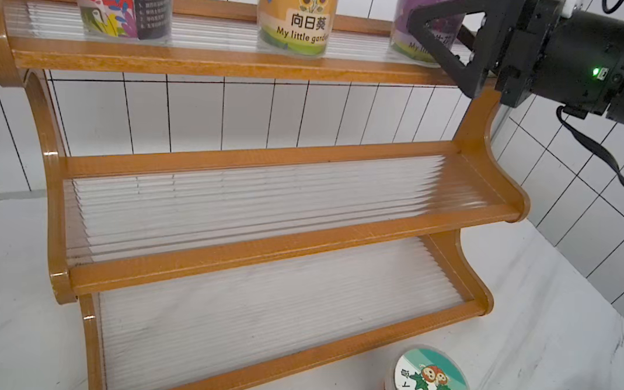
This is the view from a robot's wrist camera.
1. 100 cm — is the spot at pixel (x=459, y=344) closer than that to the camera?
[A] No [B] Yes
[B] Yes
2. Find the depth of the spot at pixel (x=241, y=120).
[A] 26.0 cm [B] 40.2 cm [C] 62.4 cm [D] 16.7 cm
[C] 62.4 cm
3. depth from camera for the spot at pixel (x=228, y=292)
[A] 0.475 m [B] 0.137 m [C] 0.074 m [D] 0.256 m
[A] 0.475 m
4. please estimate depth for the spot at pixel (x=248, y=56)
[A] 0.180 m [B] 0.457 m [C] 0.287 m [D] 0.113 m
[C] 0.287 m
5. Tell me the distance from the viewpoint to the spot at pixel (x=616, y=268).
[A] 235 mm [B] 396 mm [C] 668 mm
[C] 668 mm
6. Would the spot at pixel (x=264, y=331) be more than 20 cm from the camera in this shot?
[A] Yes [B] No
[A] Yes
